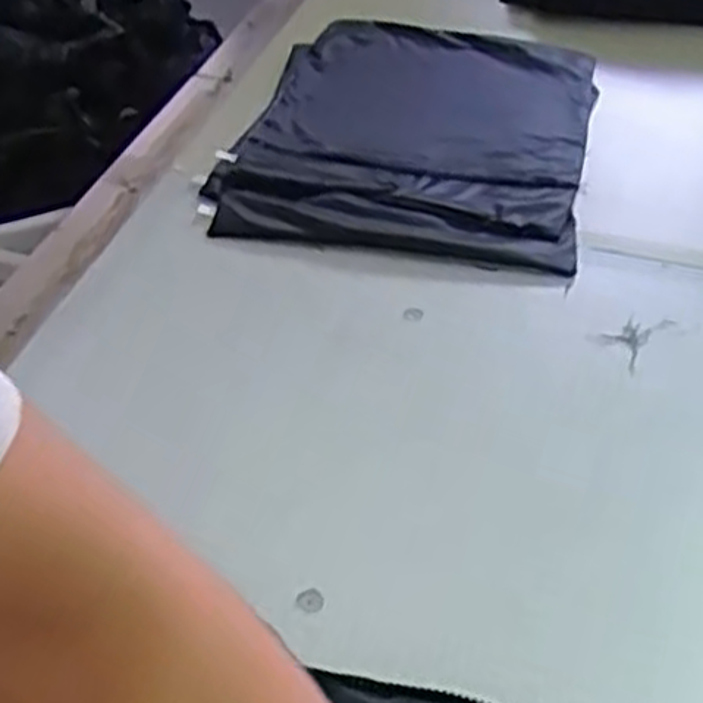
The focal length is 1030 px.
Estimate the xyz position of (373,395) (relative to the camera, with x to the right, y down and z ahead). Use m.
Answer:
(0.015, 0.029, 0.678)

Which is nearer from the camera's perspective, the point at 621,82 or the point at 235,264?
the point at 235,264

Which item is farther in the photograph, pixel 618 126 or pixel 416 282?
pixel 618 126

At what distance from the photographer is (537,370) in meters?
0.68

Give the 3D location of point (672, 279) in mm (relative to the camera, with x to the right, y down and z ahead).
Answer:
(238, -53, 748)

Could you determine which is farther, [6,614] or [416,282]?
[416,282]

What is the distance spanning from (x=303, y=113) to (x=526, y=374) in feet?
1.19

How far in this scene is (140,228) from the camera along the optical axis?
756 millimetres

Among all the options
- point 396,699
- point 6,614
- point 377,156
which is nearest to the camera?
point 6,614

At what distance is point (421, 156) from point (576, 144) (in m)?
0.13

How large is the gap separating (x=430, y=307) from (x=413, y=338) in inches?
1.18

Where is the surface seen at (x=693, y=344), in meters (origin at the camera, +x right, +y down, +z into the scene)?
(0.235, -0.005, 0.698)

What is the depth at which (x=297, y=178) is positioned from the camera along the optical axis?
2.674ft

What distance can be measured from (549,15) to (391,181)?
0.39m

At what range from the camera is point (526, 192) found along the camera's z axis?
0.81m

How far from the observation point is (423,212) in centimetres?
78.8

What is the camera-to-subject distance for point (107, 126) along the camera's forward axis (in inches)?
64.15

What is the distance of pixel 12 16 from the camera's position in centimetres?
187.9

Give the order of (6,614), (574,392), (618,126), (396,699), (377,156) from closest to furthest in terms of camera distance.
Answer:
1. (6,614)
2. (396,699)
3. (574,392)
4. (377,156)
5. (618,126)

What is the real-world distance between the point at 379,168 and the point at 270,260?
0.15m

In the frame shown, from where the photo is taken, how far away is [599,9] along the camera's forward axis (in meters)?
1.07

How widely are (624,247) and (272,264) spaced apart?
28.1cm

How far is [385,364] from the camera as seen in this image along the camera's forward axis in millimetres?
689
